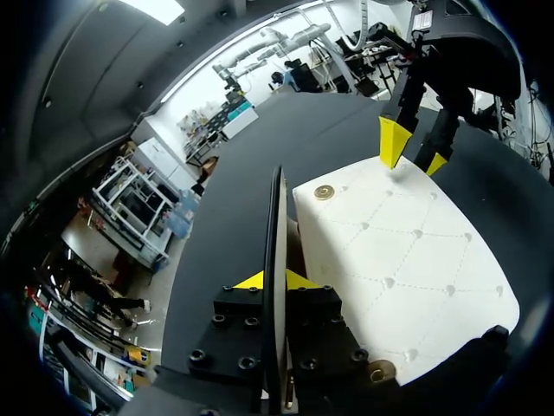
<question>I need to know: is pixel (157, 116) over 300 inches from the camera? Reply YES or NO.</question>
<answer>NO</answer>
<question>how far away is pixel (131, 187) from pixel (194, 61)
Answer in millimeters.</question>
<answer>They're about 3921 millimeters apart.</answer>
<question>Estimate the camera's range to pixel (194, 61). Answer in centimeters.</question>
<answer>368.9 centimeters or so.</answer>
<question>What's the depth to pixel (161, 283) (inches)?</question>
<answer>Close to 95.8 inches.</answer>
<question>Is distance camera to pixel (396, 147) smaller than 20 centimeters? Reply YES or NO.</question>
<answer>YES</answer>
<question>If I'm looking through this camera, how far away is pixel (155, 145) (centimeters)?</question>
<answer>About 412.2 centimeters from the camera.</answer>
